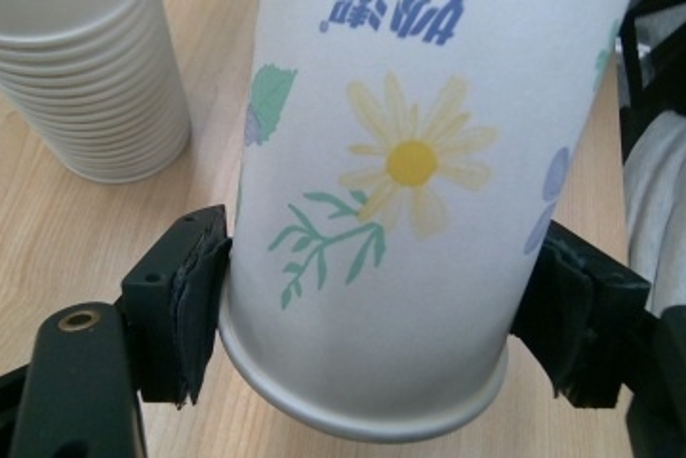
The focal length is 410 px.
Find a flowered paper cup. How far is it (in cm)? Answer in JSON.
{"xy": [420, 100], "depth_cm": 5.6}
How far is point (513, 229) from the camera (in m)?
0.065
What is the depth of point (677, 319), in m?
0.065
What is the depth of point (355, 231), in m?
0.065
